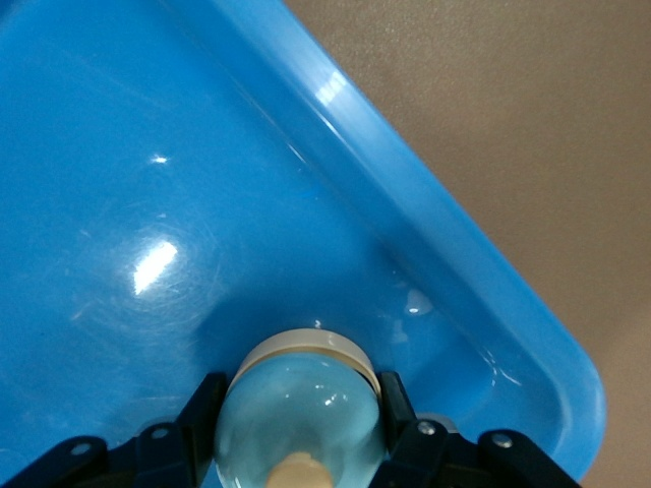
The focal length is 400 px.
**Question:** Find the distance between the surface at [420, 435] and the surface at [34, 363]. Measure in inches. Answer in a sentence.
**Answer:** A straight line from the surface at [420, 435] to the surface at [34, 363] would be 5.6 inches long.

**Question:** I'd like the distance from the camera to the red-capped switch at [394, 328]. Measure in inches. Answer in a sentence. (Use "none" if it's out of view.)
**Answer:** none

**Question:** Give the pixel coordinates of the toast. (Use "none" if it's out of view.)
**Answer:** none

